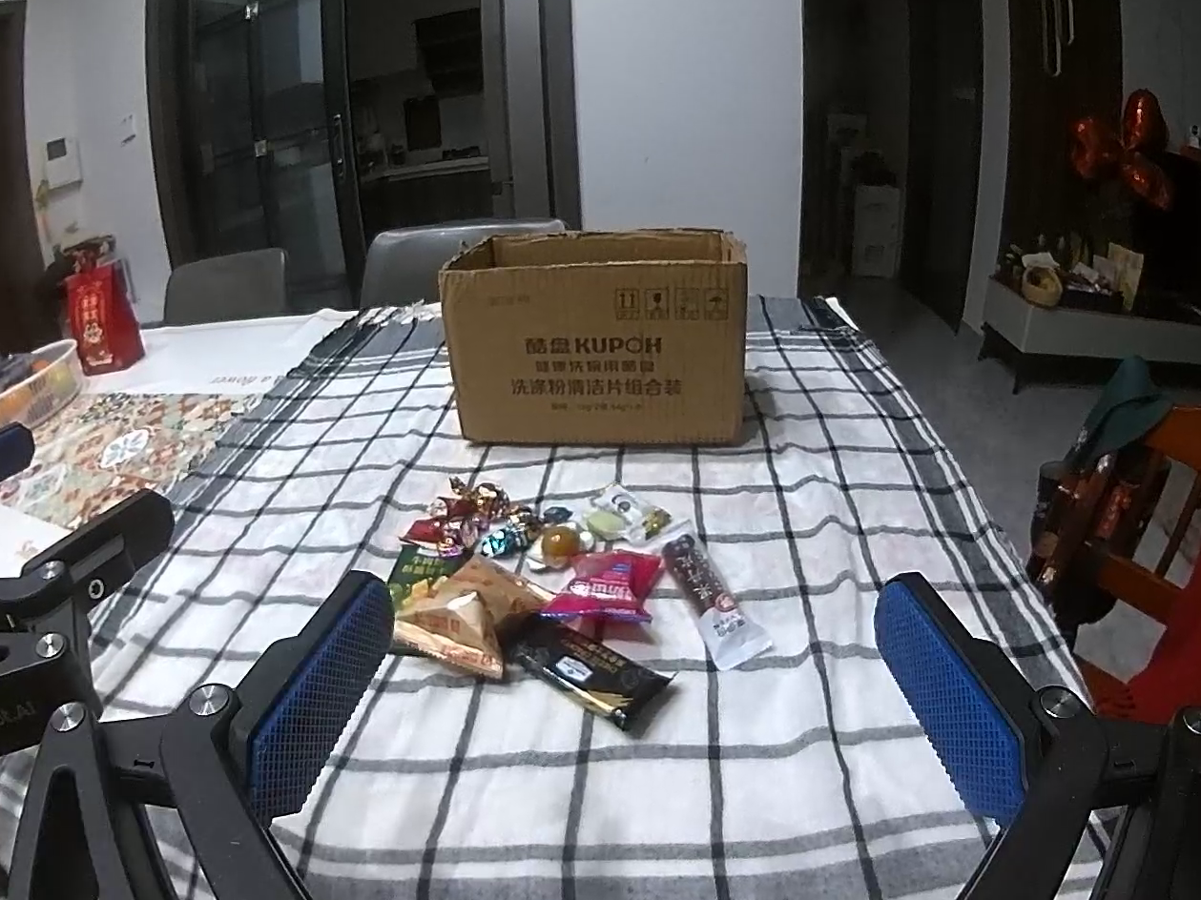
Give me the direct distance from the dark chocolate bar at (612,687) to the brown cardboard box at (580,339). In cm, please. 26 centimetres
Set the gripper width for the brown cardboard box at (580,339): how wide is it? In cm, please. 23 centimetres
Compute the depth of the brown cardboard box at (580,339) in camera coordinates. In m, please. 0.44 metres
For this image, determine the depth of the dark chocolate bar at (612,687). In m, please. 0.26 metres
